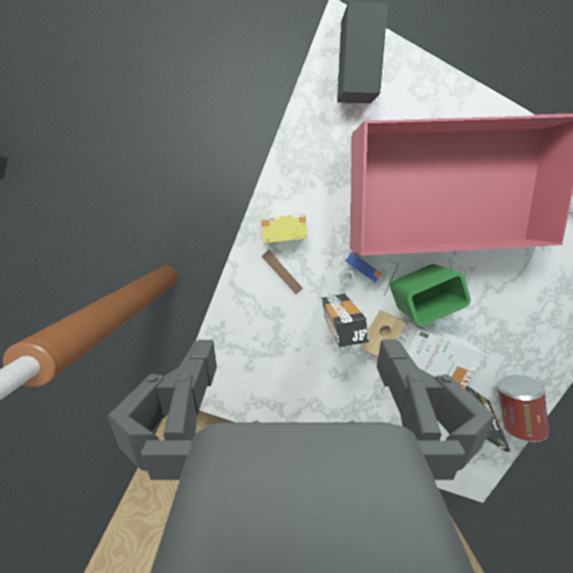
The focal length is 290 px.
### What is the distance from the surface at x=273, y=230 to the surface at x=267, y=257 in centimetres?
5.8

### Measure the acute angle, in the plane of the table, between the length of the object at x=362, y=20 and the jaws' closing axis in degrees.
89

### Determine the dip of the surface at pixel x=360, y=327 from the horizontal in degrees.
0

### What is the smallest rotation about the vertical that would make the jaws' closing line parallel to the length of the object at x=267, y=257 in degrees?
49

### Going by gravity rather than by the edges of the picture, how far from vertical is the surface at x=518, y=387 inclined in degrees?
0

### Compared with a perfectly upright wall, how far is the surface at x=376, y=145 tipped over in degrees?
90

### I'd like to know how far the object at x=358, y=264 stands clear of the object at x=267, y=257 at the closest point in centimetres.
8.9

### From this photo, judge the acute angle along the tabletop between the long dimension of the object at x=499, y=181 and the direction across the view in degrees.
2

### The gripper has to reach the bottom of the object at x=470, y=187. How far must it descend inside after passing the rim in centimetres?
6.9

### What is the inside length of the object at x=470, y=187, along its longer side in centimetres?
32.2

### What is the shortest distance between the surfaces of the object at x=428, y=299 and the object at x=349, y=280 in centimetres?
7.3

